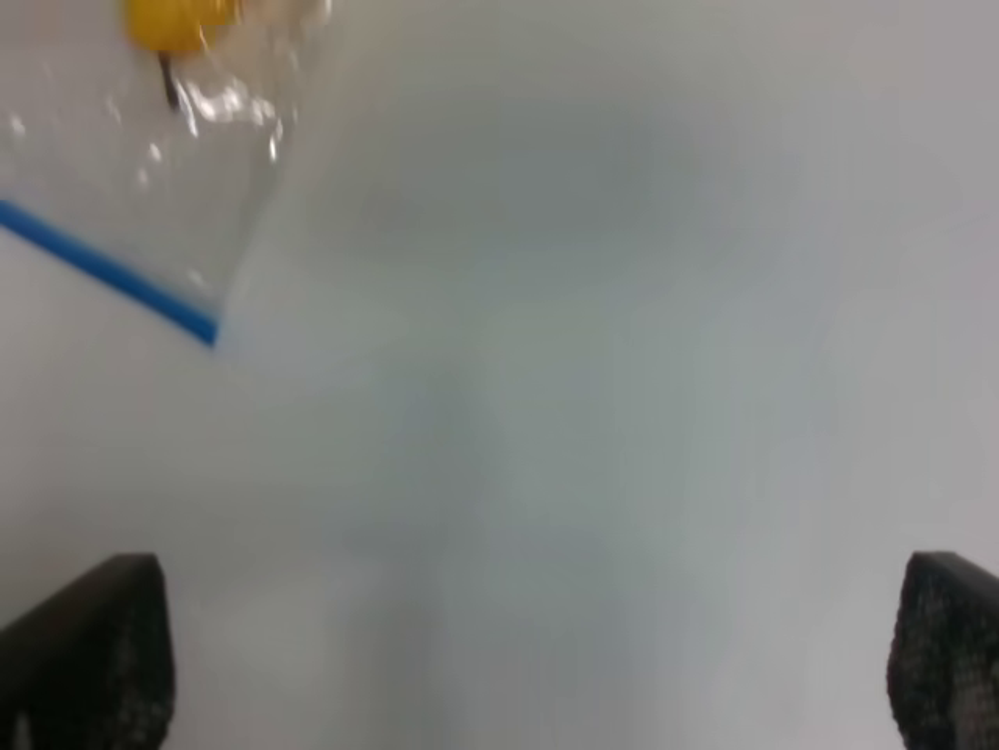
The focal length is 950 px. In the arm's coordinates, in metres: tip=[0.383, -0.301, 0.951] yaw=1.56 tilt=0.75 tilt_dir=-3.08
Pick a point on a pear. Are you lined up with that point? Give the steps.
Pear: pixel (172, 24)
Spot straight below the gripper: (527, 681)
Gap right in the image ≈ -0.135 m
Gap up in the image ≈ 0.246 m
Image right, in the arm's axes = (cos(yaw), sin(yaw)) = (cos(1.56), sin(1.56)) = (0.011, 1.000)
Image up, in the arm's axes = (-sin(yaw), cos(yaw)) = (-1.000, 0.011)
Move = gap right × image right + gap up × image up = -0.135 × (0.011, 1.000) + 0.246 × (-1.000, 0.011) = (-0.247, -0.132) m
Target = tip + move = (0.383, -0.301) + (-0.247, -0.132) = (0.136, -0.433) m
Distance to move = √((-0.247)² + (-0.132)²) = 0.280 m
Lined up (within 0.02 m)? 0.280 ≥ 0.02, so no
